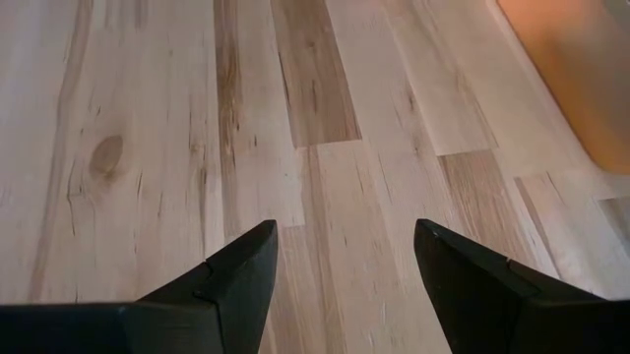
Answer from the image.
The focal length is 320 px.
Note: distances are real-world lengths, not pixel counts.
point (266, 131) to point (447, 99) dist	12.6 centimetres.
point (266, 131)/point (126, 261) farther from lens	Point (266, 131).
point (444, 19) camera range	25.6 centimetres.
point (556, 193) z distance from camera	19.6 centimetres.
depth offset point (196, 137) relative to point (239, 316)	12.7 centimetres.
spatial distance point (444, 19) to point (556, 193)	15.7 centimetres.
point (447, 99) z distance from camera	22.2 centimetres.
